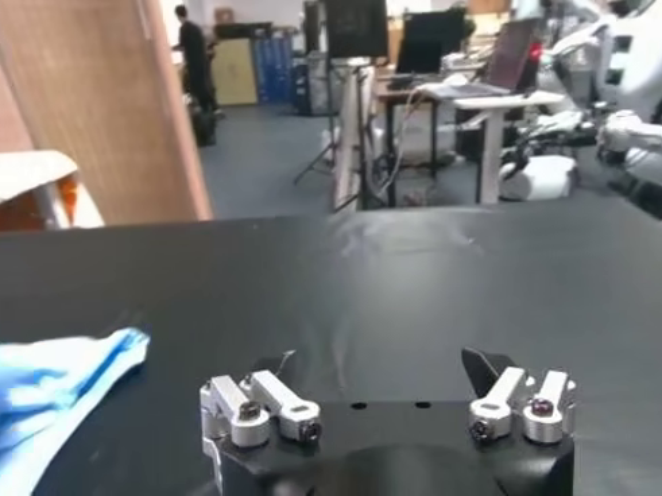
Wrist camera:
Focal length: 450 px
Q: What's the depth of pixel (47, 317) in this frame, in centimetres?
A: roughly 44.8cm
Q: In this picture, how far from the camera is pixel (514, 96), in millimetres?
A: roughly 1468mm
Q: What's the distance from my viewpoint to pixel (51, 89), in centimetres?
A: roughly 170.4cm
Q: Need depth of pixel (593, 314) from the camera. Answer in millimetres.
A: roughly 370mm
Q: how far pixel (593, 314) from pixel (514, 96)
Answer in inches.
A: roughly 51.1in
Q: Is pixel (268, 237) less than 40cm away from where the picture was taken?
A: no
